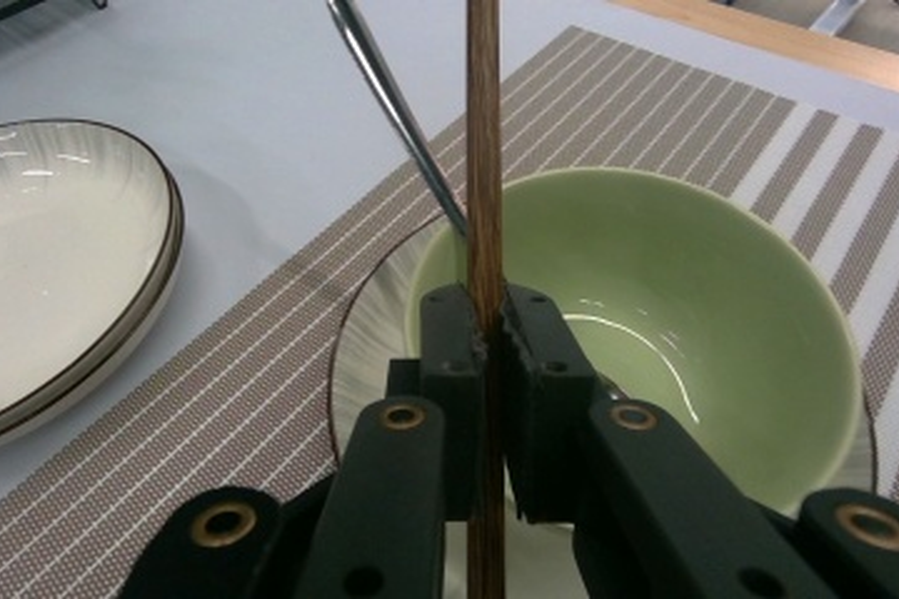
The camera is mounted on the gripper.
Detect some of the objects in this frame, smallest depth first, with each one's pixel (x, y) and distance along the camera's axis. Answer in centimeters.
silver metal spoon: [350, 23]; 16.1 cm
white plate: [540, 562]; 17.4 cm
green bowl: [700, 310]; 19.1 cm

